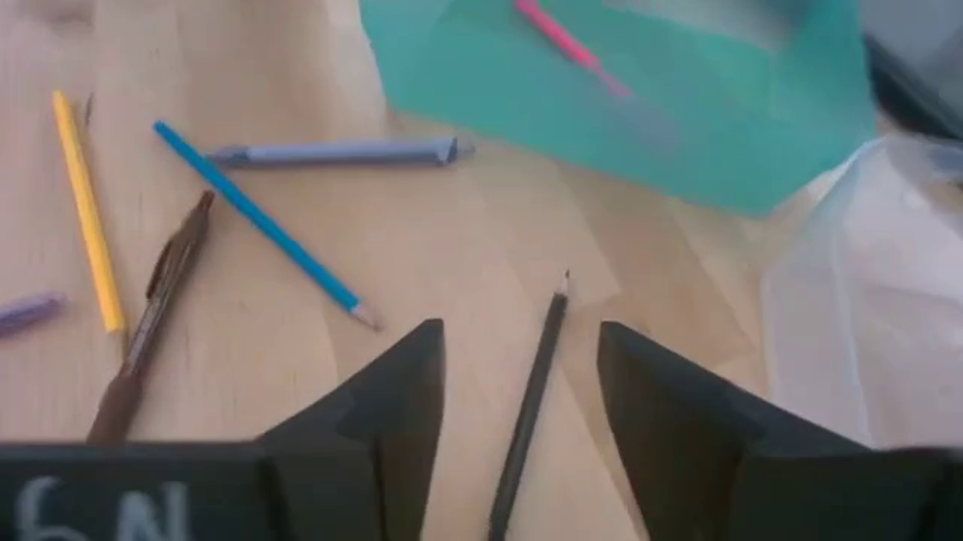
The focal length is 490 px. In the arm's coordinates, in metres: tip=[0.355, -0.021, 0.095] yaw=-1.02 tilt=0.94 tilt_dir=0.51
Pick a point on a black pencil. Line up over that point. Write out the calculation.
Black pencil: at (530, 406)
Spot straight below the gripper: (493, 458)
Offset right in the picture ≈ 0.017 m
Offset up in the picture ≈ 0.021 m
Picture right, in the arm's axes = (cos(yaw), sin(yaw)) = (cos(-1.02), sin(-1.02)) = (0.523, -0.852)
Picture up, in the arm's axes = (-sin(yaw), cos(yaw)) = (0.852, 0.523)
Move = offset right * picture right + offset up * picture up = 0.017 * (0.523, -0.852) + 0.021 * (0.852, 0.523) = (0.027, -0.004) m
Target = tip + move = (0.355, -0.021) + (0.027, -0.004) = (0.382, -0.025) m
Distance to move = sqrt(0.027^2 + (-0.004)^2) = 0.027 m
Lined up already (within 0.02 m)? 0.027 >= 0.02, so no
